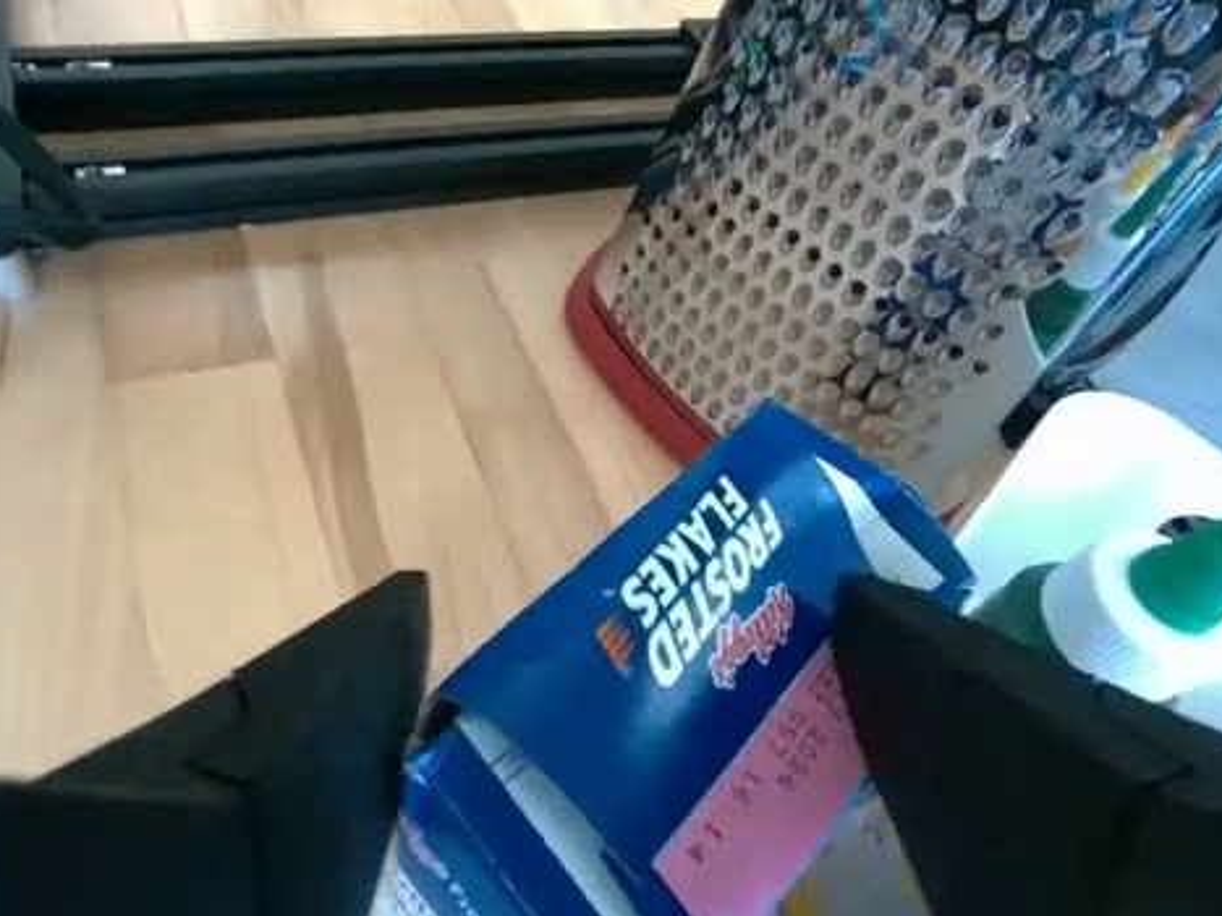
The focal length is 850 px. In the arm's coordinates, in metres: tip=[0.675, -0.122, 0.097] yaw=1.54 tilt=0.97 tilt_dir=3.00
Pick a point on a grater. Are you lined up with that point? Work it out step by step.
Grater: at (909, 210)
Where the gripper would land if lowered vertically: (643, 610)
Offset right in the image ≈ 0.074 m
Offset up in the image ≈ 0.113 m
Image right, in the arm's axes = (cos(yaw), sin(yaw)) = (cos(1.54), sin(1.54)) = (0.031, 1.000)
Image up, in the arm's axes = (-sin(yaw), cos(yaw)) = (-1.000, 0.031)
Move = offset right × image right + offset up × image up = 0.074 × (0.031, 1.000) + 0.113 × (-1.000, 0.031) = (-0.111, 0.078) m
Target = tip + move = (0.675, -0.122) + (-0.111, 0.078) = (0.564, -0.044) m
Distance to move = √((-0.111)² + 0.078²) = 0.136 m
Lined up (within 0.02 m)? 0.136 ≥ 0.02, so no
